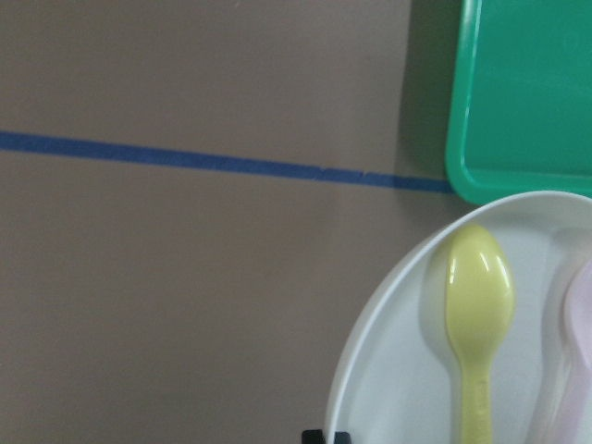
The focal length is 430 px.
The spot at [553, 403] is at a depth of 194 millimeters.
The spot at [218, 350] has a depth from the camera of 282 millimeters.
A string stretched from the spot at [553, 403] to the spot at [453, 385] would measure 53 millimeters.
From the camera's viewpoint, the closer of the spot at [497, 133] and the spot at [135, 24] is the spot at [135, 24].
The 3D distance between the spot at [75, 258] and the spot at [414, 193] comes to 230 millimeters.
Weighing the spot at [453, 385] against the spot at [75, 258] for camera distance, the nearer is the spot at [453, 385].
The spot at [135, 24] and the spot at [497, 133] sit about 267 millimeters from each other.
The spot at [414, 193] sits 317 millimeters from the camera.
